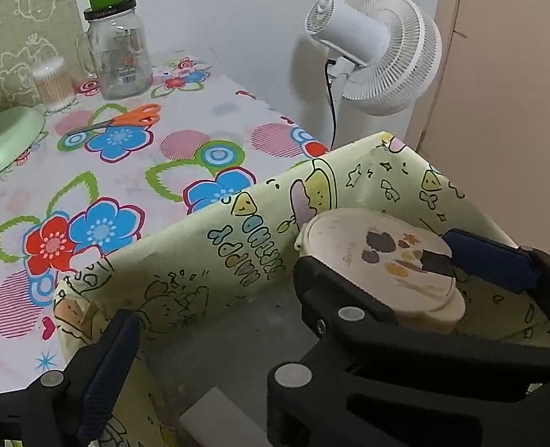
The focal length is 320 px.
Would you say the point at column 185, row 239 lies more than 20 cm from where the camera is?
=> Nope.
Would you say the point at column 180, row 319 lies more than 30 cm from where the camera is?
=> Nope.
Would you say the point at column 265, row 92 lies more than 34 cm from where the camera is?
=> Yep.
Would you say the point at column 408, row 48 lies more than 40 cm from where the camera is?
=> Yep.
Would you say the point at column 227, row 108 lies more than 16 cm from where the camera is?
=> Yep.
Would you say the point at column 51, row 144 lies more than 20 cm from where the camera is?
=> Yep.
